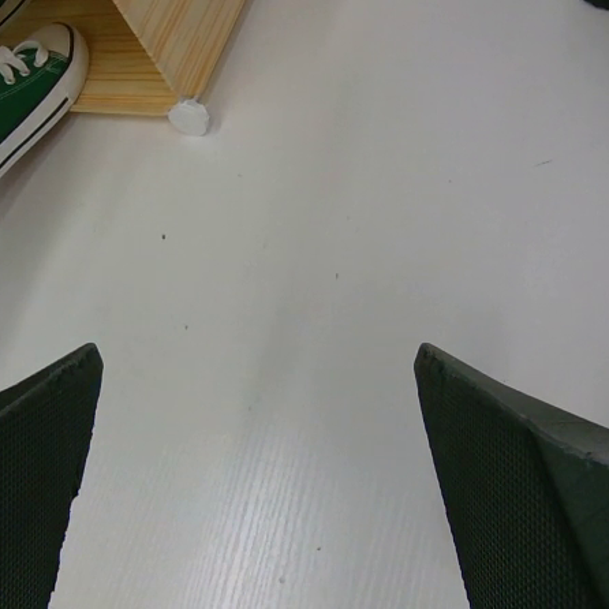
If you read the photo like a line of English text, does the white round corner connector come after or before the middle? -> Before
If the robot turned its wrist camera as little as possible so that the white round corner connector ended up dead centre, would it turn right or left? -> Left
